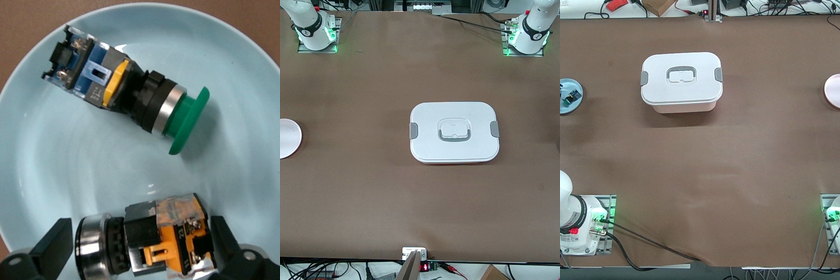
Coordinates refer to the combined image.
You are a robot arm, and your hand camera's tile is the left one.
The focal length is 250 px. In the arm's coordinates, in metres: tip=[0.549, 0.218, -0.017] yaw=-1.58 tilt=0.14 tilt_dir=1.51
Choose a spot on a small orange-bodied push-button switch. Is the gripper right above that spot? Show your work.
Small orange-bodied push-button switch: at (150, 241)
Going straight down, the gripper lands at: (142, 223)
Offset right in the picture ≈ 0.014 m
Offset up in the picture ≈ 0.012 m (measured parallel to the ground, though from here the point appears below the landing spot)
Picture right, in the arm's axes = (cos(yaw), sin(yaw)) = (cos(-1.58), sin(-1.58)) = (-0.009, -1.000)
Picture up, in the arm's axes = (-sin(yaw), cos(yaw)) = (1.000, -0.009)
Move = offset right · picture right + offset up · picture up = 0.014 · (-0.009, -1.000) + 0.012 · (1.000, -0.009) = (0.012, -0.014) m
Target = tip + move = (0.549, 0.218) + (0.012, -0.014) = (0.561, 0.204) m
Length of the move = √(0.012² + (-0.014)²) = 0.018 m
Lined up (within 0.02 m)? 0.018 < 0.02, so yes
